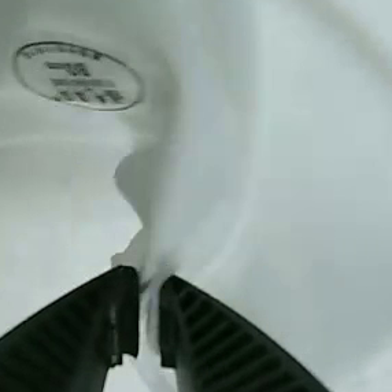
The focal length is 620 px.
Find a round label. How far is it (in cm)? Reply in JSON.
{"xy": [78, 76], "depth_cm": 17.4}
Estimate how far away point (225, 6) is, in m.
0.174
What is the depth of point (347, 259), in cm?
21.2
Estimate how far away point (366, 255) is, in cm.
21.1
